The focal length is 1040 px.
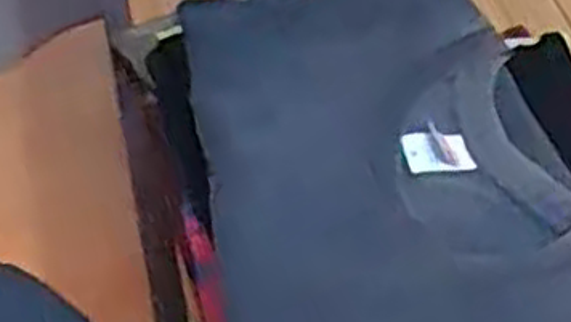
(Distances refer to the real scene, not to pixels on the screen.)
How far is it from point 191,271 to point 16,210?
0.603m

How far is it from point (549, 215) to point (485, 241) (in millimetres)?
38

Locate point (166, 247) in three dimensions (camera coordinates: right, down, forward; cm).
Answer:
(-7.0, 5.1, 62.0)

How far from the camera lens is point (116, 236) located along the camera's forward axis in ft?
3.672

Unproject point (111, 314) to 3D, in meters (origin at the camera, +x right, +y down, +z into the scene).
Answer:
(-0.182, 0.162, 1.108)

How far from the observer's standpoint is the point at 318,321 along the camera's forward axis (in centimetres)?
56.0

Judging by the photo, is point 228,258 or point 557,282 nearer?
point 557,282

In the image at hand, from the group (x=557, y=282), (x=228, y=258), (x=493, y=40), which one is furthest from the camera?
(x=493, y=40)

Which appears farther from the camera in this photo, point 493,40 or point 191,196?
point 493,40

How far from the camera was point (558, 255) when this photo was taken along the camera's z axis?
1.741 ft

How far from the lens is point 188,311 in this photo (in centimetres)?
58.4

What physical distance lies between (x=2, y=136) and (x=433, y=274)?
71.0 cm

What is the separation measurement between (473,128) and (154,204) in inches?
7.84

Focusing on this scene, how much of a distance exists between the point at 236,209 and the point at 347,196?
2.48 inches

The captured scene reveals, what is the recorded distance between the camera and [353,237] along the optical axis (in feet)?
1.892

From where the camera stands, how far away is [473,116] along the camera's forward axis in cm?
64.0

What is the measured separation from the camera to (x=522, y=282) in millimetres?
532

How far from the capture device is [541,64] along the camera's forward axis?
2.368 ft

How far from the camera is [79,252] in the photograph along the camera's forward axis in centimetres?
111.8

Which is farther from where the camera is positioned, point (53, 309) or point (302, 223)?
point (302, 223)

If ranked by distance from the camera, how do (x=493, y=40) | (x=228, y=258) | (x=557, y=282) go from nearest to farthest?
(x=557, y=282)
(x=228, y=258)
(x=493, y=40)

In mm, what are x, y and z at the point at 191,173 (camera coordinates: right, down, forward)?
(-55, 8, 627)

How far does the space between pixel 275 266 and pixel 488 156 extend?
145mm
